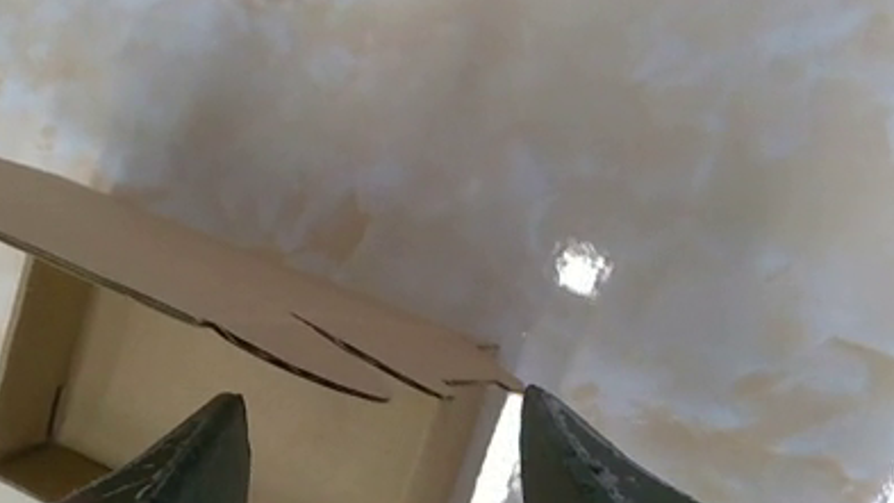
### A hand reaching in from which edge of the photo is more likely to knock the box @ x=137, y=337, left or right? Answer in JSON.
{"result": "left"}

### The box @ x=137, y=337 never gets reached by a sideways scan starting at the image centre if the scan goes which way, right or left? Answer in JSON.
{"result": "right"}

